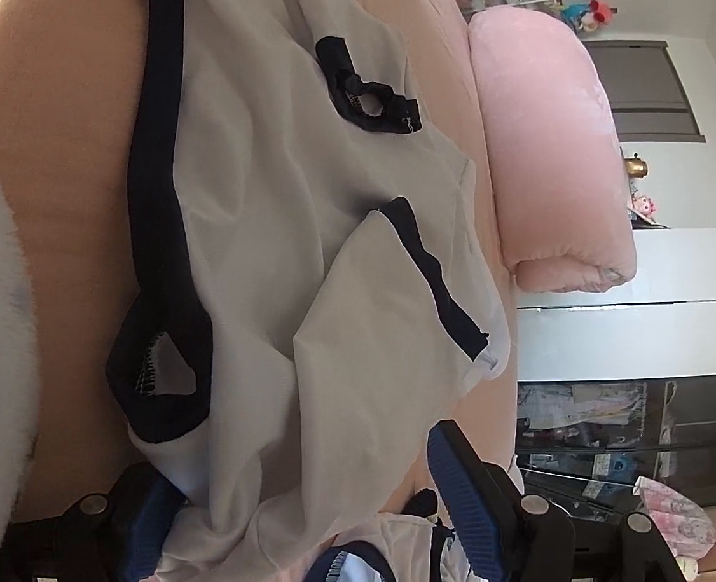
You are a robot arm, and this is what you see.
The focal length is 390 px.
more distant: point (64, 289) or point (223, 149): point (223, 149)
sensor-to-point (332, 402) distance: 10.1 centimetres
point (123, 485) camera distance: 6.4 centimetres
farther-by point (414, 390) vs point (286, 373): 5.3 centimetres
